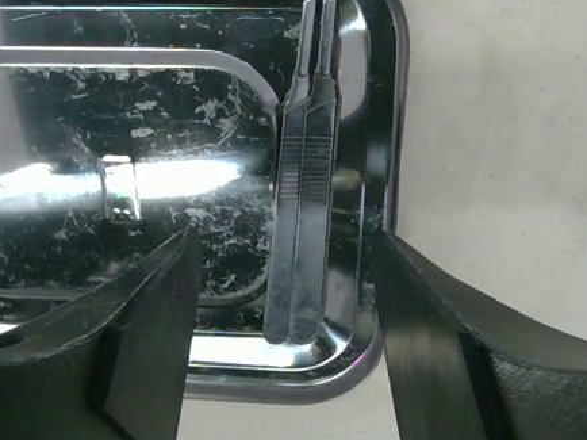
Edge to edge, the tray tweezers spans 1.8cm.
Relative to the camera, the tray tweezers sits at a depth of 17.9cm.
